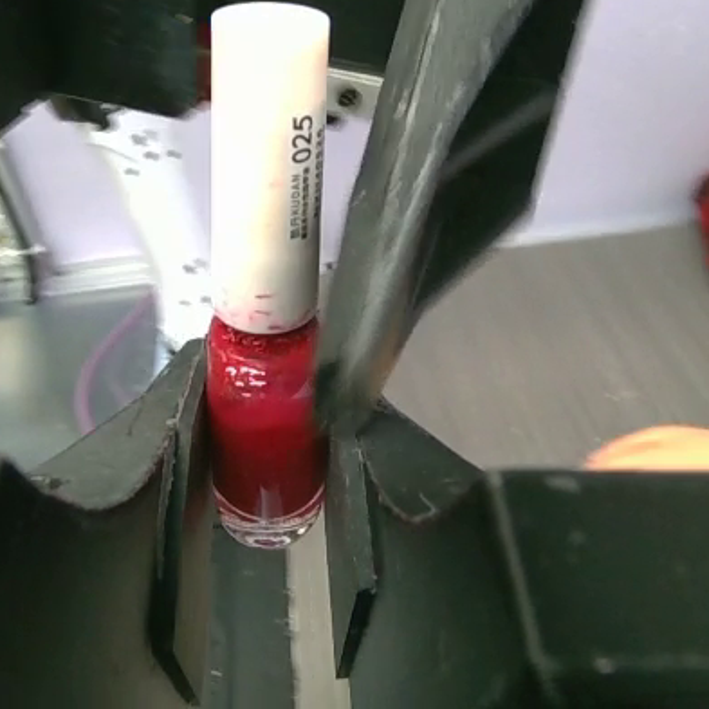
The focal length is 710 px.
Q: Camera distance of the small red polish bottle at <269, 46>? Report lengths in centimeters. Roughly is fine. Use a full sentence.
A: Relative to the camera, the small red polish bottle at <269, 46> sits at a depth of 9 cm.
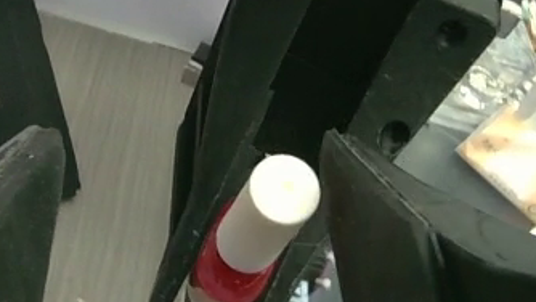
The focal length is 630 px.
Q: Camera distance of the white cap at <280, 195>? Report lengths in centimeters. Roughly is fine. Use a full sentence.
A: Relative to the camera, the white cap at <280, 195> sits at a depth of 13 cm.
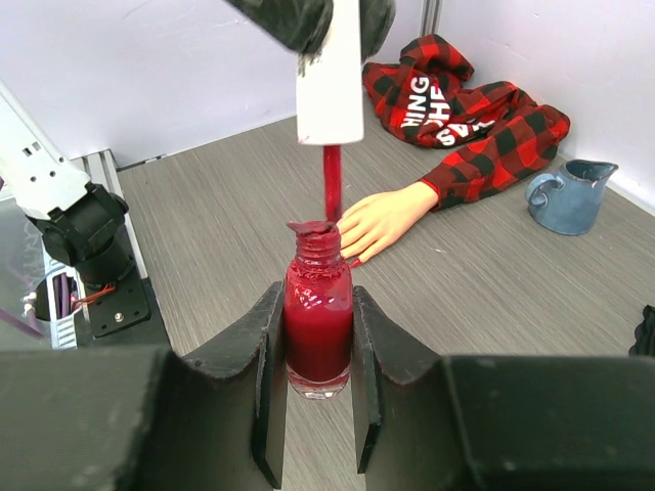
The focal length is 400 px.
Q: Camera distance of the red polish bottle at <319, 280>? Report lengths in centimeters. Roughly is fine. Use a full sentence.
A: Relative to the camera, the red polish bottle at <319, 280> sits at a depth of 11 cm.
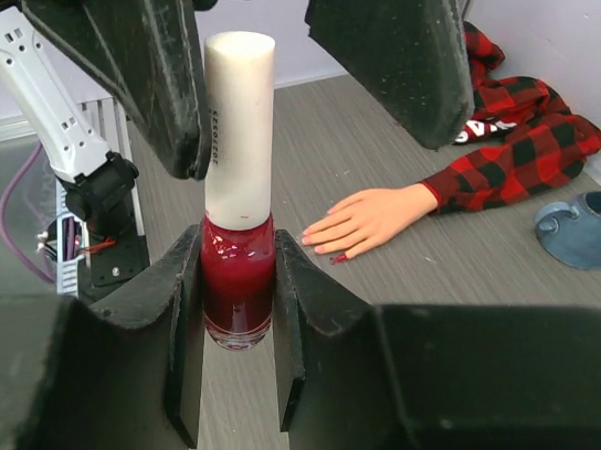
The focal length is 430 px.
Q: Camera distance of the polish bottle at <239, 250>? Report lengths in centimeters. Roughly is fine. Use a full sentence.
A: Relative to the camera, the polish bottle at <239, 250> sits at a depth of 10 cm.
